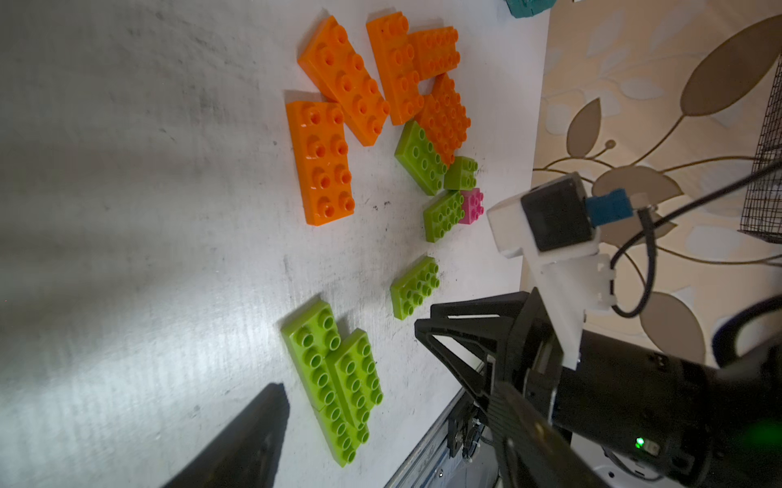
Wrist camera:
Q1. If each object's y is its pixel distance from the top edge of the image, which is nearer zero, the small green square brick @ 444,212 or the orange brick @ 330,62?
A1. The orange brick.

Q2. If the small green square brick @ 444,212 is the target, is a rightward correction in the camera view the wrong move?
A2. No.

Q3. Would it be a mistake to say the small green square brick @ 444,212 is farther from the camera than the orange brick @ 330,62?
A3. No.

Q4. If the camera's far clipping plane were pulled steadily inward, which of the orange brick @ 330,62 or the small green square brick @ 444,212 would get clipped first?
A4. The small green square brick.

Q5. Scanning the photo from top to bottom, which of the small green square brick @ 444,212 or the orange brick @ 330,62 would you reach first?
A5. The orange brick.

